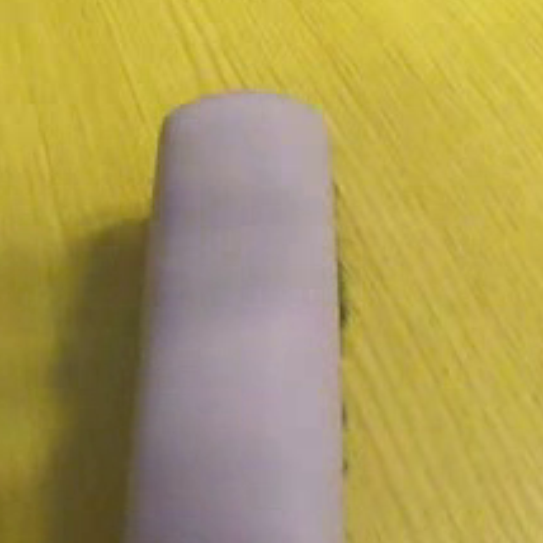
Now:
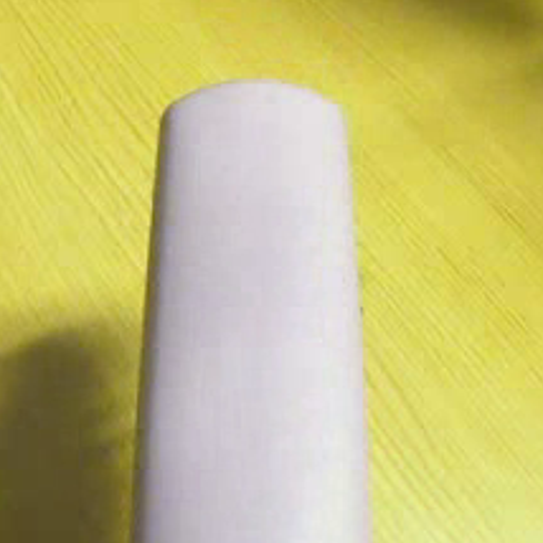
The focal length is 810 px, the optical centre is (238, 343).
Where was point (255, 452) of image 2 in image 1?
moved
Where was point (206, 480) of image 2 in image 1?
moved
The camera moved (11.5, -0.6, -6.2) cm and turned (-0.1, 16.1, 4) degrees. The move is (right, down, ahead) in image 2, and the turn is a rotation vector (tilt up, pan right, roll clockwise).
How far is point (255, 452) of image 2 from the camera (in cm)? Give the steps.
In image 1: it moved, so can't triangulate
Depth ≈ 12.0 cm
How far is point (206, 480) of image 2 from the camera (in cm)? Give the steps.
In image 1: it moved, so can't triangulate
Depth ≈ 11.9 cm
